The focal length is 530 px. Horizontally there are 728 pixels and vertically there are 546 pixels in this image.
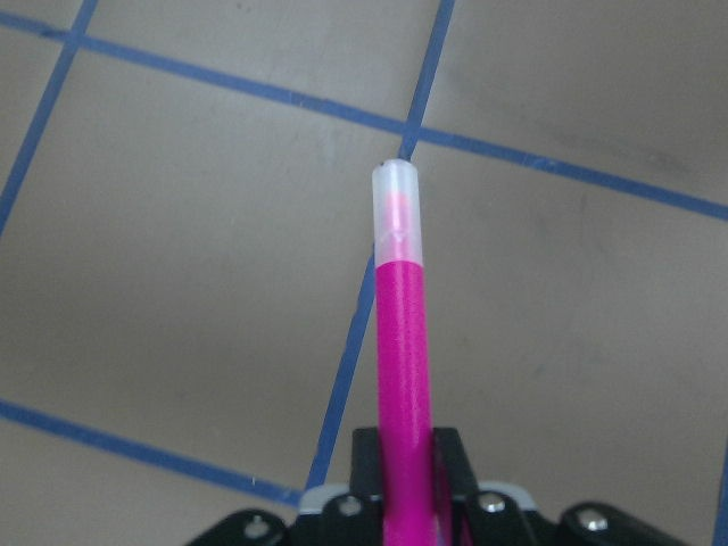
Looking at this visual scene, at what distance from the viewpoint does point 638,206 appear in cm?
34.4

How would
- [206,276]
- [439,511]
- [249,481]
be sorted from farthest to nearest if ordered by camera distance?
[206,276] → [249,481] → [439,511]

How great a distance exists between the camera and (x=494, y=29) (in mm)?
366

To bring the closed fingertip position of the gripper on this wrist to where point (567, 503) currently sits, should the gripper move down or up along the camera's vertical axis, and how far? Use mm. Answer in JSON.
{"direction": "down", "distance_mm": 78}

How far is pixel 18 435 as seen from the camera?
1.031ft

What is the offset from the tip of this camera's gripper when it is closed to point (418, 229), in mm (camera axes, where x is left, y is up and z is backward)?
(-6, 73, -22)

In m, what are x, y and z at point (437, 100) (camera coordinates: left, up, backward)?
(-0.048, 0.116, -0.356)

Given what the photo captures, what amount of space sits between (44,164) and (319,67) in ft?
0.627

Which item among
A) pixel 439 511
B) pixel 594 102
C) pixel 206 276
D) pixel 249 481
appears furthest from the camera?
pixel 594 102

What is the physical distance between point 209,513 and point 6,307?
0.179 m

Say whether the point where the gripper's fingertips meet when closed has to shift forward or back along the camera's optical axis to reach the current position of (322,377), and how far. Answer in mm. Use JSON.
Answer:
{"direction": "forward", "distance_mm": 162}

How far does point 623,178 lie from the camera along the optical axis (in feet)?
1.140

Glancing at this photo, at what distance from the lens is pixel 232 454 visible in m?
0.314

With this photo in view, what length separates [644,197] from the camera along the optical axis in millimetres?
345

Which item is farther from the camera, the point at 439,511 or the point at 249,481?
the point at 249,481

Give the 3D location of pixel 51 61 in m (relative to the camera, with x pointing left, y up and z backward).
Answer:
(0.214, 0.144, -0.358)

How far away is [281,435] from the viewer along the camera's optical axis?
0.316 metres

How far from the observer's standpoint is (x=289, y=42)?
1.188ft

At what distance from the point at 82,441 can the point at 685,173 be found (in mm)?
416

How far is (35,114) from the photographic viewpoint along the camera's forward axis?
0.351 m

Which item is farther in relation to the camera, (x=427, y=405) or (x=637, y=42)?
(x=637, y=42)

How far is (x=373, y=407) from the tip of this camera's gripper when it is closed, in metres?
0.161

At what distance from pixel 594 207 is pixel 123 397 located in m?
0.318

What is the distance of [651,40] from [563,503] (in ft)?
1.028

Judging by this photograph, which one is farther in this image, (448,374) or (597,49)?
(597,49)

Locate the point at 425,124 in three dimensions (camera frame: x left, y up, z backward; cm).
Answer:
(-4.0, 9.9, -35.3)

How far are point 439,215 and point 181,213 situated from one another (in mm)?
166
